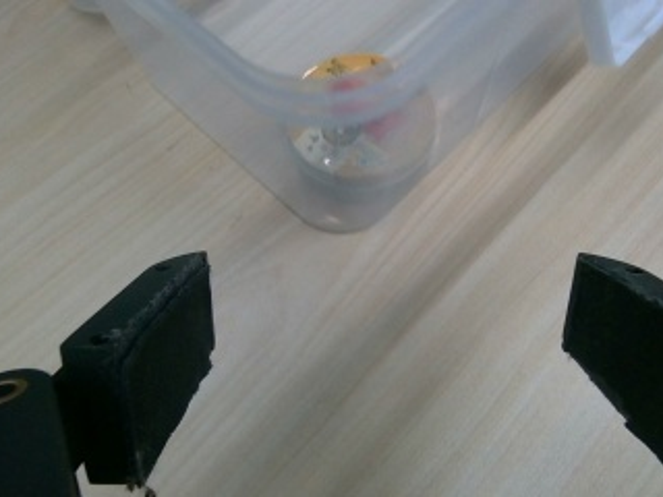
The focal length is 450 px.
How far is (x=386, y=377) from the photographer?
0.19m

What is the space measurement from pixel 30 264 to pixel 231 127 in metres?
0.12

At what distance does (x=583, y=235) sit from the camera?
0.20 meters

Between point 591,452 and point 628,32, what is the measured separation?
0.558ft

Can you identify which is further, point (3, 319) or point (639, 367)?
point (3, 319)

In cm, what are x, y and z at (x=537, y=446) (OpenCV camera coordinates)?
(8.2, 7.9, 17.5)

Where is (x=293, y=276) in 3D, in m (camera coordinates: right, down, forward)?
(-0.017, 0.013, 0.209)

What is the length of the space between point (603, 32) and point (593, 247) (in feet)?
0.30

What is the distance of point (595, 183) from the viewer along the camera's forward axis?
8.44 inches

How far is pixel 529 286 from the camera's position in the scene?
0.20 meters

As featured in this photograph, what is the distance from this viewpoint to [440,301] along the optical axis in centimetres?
19.9

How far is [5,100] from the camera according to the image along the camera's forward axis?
0.26m

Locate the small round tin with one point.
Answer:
[361,125]

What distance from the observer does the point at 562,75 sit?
0.784 feet

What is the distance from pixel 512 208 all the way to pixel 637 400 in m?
0.15

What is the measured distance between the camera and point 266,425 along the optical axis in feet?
0.61

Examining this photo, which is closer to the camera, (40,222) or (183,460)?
(183,460)

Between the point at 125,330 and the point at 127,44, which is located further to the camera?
the point at 127,44
